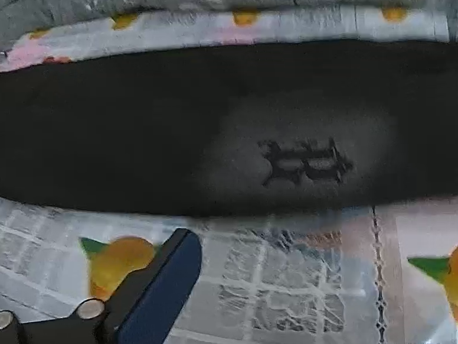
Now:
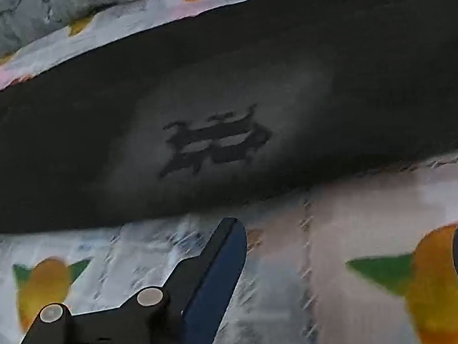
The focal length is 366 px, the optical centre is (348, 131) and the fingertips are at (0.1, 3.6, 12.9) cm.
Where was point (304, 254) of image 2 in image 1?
[376, 251]
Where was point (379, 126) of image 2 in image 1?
[430, 169]
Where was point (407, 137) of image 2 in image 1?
[451, 180]
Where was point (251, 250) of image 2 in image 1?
[333, 245]
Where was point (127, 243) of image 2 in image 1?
[217, 232]
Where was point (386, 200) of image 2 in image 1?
[430, 219]
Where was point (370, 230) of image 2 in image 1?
[421, 239]
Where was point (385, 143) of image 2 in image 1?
[434, 181]
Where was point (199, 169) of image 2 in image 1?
[298, 183]
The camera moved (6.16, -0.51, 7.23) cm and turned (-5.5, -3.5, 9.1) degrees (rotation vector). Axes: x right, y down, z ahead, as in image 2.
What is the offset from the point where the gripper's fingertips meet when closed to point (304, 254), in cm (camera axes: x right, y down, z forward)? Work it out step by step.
In image 1: (376, 251)
Lens distortion: small
Corrected for the turn = (376, 251) rotated by (5.5, 3.5, -9.1) degrees = (413, 207)
Disparity in x = 413 - 304 = 109 px
Pixels from centre = 413 - 348 = 65 px
Depth = (focal length * move right - pixels from centre * move ahead) / disparity = (366 * 6.16 - 65 * 7.23) / 109 = (2254.56 - 469.95) / 109 = 1784.61 / 109 = 16.4 cm
Right of the camera: about -2.1 cm
Down from the camera: about 5.8 cm
Offset = (right, down, depth) - fingertips = (-2.1, 5.8, 16.4) - (0.1, 3.6, 12.9) = (-2.2, 2.2, 3.5) cm
Between the fingers? no
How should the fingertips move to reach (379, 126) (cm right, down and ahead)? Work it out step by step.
In image 1: (430, 169)
Lens distortion: small
Corrected for the turn = (430, 169) rotated by (5.5, 3.5, -9.1) degrees = (456, 119)
Disparity in x = 456 - 379 = 77 px
Pixels from centre = 456 - 348 = 108 px
Depth = (focal length * move right - pixels from centre * move ahead) / disparity = (366 * 6.16 - 108 * 7.23) / 77 = (2254.56 - 780.84) / 77 = 1473.72 / 77 = 19.1 cm
Right of the camera = (x - centre x) * depth / focal length = (379 - 348) * 19.1 / 366 = 1.6 cm
Down from the camera = (y - centre y) * depth / focal length = (126 - 131) * 19.1 / 366 = -0.3 cm
Offset = (right, down, depth) - fingertips = (1.6, -0.3, 19.1) - (0.1, 3.6, 12.9) = (1.5, -3.9, 6.2) cm
Between the fingers? no
